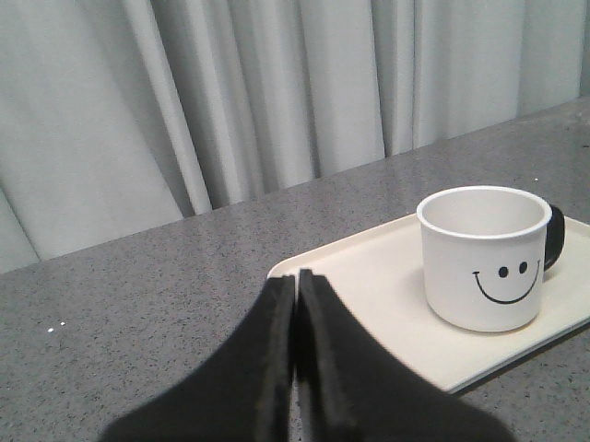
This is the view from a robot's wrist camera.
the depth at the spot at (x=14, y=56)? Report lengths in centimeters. ~52.0 cm
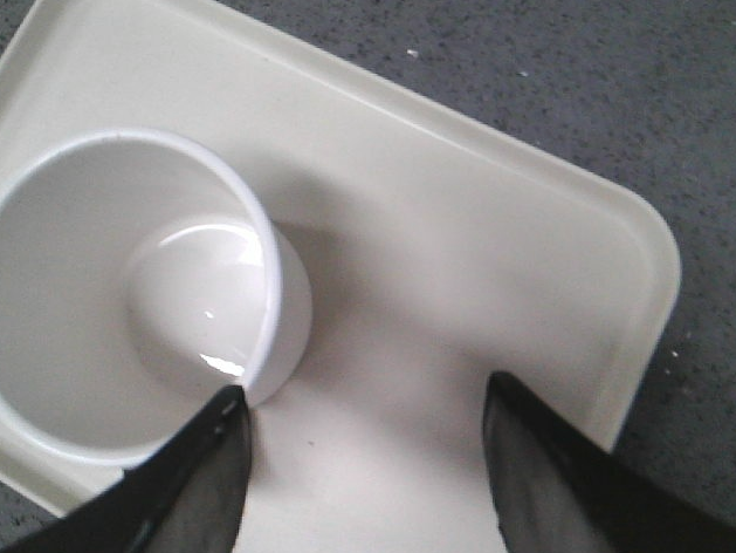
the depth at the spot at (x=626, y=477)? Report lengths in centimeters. ~7.8 cm
